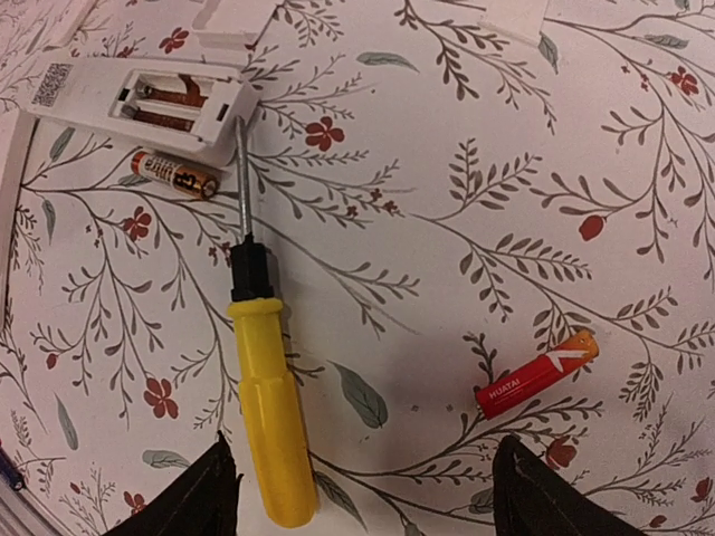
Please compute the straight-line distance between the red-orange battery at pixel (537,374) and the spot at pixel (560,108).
Approx. 3.8 in

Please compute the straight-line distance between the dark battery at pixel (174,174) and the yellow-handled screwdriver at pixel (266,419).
Approx. 3.7 in

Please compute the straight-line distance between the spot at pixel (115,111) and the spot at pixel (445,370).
Approx. 6.6 in

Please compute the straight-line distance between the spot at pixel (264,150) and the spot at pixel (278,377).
Approx. 3.3 in

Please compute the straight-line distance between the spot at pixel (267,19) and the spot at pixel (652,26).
Approx. 7.1 in

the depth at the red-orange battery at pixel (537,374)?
Approx. 4.2 in

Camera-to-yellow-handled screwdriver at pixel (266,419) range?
Approx. 4.4 in

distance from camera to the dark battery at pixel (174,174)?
Approx. 5.2 in

